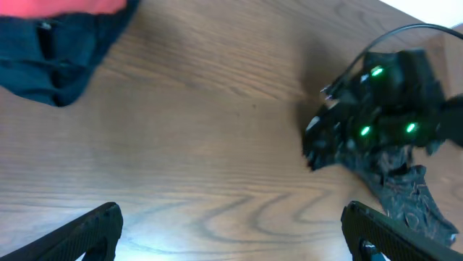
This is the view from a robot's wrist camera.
Prompt: I'm trying to aim at the black fabric at [53, 48] — tell me the sideways and up/down shift. Answer in cm. Answer in a sentence.
Response: To aim the arm at the black fabric at [53, 48], jog it 19.6cm left and 4.2cm up.

Prompt: What distance along the pointing axis separates the jaws from the black fabric at [53, 48]? Answer in cm. Answer in a sentence.
Response: In the pointing direction, the distance still to close between the jaws and the black fabric at [53, 48] is 19.6cm.

